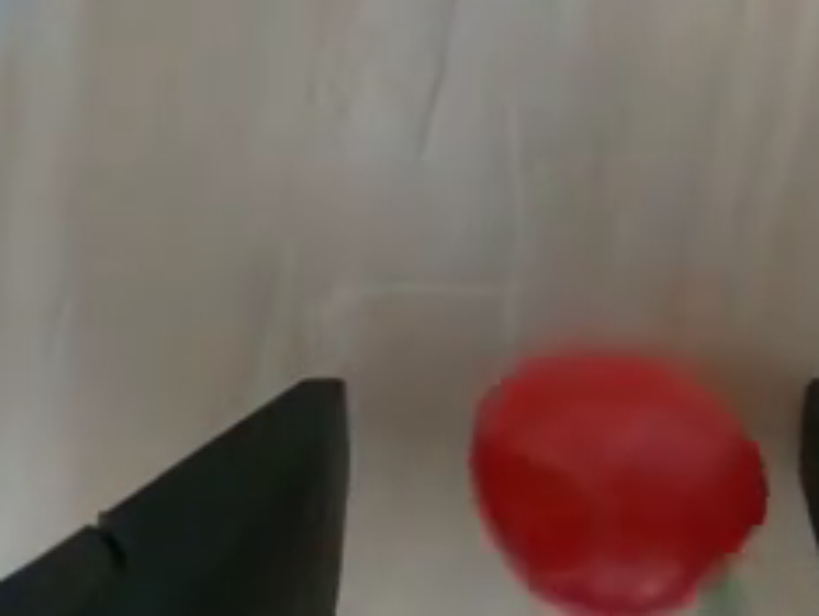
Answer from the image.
In reality, the small red berry at (614, 481) is 1.0 inches wide.
